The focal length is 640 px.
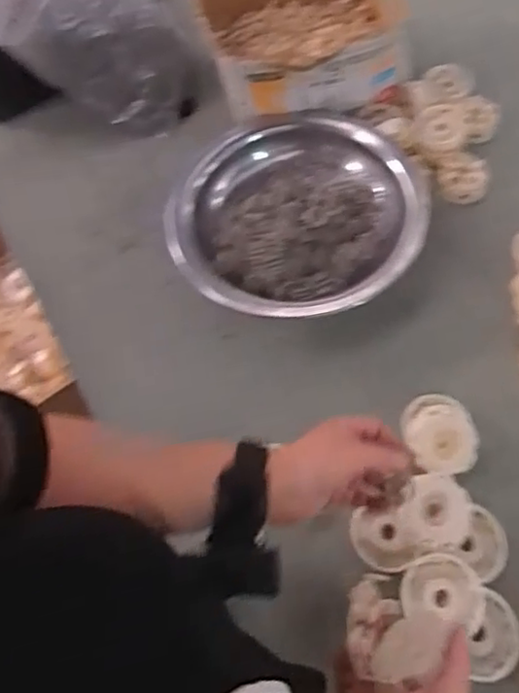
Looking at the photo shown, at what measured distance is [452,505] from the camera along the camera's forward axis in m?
0.63

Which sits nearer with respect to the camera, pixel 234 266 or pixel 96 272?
pixel 234 266

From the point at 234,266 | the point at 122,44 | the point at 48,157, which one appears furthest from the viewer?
the point at 48,157

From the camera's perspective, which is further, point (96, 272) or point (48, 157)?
point (48, 157)

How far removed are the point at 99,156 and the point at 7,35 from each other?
8.13 inches

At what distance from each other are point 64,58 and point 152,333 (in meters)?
0.42

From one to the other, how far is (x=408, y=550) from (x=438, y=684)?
0.571 feet

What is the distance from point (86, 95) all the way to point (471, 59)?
0.61 metres

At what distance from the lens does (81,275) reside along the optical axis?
2.805 ft

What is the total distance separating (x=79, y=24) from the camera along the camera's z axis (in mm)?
821

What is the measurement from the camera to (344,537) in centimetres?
66.7

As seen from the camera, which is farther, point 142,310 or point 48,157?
point 48,157

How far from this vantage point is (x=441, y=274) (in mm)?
775

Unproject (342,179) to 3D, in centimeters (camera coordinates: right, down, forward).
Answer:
(11.2, -22.7, 80.0)

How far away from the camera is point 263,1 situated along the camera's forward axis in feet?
2.97

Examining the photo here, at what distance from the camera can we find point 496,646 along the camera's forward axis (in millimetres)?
603

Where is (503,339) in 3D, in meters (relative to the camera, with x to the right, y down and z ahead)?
(0.282, -0.016, 0.713)

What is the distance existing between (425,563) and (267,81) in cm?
58.3

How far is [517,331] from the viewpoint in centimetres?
71.3

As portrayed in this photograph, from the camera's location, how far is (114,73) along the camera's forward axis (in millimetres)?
880

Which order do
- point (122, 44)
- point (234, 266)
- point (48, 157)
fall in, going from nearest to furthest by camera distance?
point (234, 266), point (122, 44), point (48, 157)

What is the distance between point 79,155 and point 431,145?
52.9 cm

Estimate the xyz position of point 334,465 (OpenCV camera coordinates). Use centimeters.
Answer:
(6.2, 8.2, 51.8)
